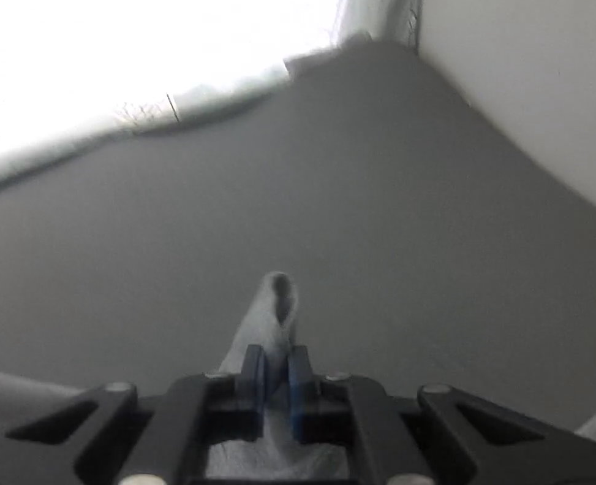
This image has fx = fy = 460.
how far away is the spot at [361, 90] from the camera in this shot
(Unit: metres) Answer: 0.502 metres
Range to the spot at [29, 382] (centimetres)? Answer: 23.5 centimetres
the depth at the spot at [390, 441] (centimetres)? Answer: 6.9 centimetres
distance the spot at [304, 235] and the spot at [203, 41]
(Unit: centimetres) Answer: 25.5 centimetres
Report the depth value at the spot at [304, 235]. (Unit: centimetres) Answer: 36.1 centimetres
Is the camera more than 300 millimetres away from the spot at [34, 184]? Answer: yep
